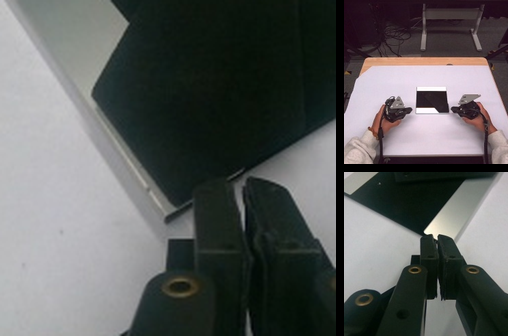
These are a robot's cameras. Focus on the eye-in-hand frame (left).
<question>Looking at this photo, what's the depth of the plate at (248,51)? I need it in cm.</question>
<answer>around 15.8 cm</answer>
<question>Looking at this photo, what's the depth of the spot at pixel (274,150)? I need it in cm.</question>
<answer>around 13.9 cm</answer>
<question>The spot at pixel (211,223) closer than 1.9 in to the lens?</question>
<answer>no</answer>
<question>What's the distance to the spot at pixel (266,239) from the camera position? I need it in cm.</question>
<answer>around 7.5 cm</answer>
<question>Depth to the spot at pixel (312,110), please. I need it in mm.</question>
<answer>around 146 mm</answer>
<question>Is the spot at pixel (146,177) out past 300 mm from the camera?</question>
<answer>no</answer>
